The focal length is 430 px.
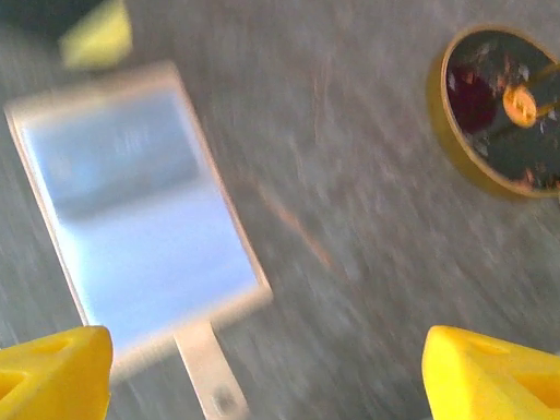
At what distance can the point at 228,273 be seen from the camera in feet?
0.84

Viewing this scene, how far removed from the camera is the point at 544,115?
35.9cm

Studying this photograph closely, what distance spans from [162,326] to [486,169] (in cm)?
25.7

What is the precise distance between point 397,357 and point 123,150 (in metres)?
0.22

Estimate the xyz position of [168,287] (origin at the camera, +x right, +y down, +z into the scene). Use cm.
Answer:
(-6.4, 4.4, 24.4)

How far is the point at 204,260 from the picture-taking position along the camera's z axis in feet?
0.83

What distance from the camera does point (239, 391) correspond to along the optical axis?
0.25 m

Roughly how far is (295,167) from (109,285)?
0.14 meters

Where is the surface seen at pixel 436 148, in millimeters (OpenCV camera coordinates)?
(124, -49, 339)

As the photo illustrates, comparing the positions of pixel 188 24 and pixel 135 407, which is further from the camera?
pixel 188 24

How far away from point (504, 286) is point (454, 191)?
80 mm

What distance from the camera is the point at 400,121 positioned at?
33.4 cm

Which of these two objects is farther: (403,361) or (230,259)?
(403,361)

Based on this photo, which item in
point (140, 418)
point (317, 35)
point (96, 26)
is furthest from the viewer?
point (317, 35)

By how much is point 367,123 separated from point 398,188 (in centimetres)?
5.4

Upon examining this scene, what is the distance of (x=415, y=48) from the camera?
0.36 m

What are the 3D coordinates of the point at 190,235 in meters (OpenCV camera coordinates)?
(-0.053, 0.015, 0.254)

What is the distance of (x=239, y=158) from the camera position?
284 mm

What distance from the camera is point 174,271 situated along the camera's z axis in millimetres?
247

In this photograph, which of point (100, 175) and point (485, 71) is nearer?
point (100, 175)

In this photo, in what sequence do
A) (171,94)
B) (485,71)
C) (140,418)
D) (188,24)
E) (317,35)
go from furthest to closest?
(485,71)
(317,35)
(188,24)
(171,94)
(140,418)

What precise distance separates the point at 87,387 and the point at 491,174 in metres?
0.32

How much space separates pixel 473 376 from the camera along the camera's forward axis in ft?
0.25
